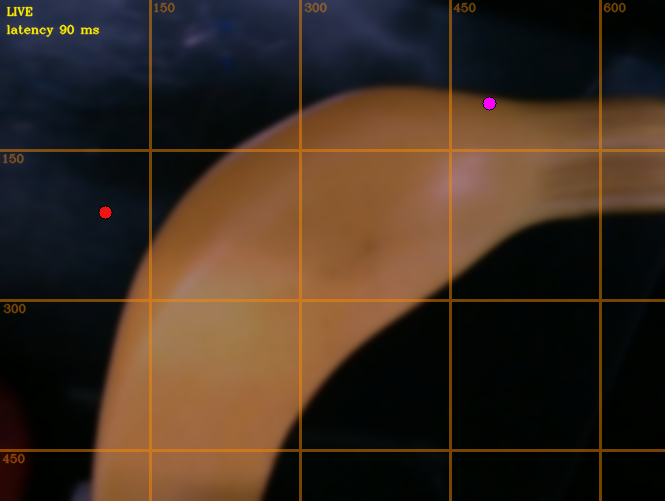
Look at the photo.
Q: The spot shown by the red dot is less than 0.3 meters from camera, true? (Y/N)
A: Y
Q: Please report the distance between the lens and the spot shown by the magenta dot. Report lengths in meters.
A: 0.124 meters
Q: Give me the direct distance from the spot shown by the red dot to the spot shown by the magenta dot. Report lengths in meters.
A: 0.144 meters
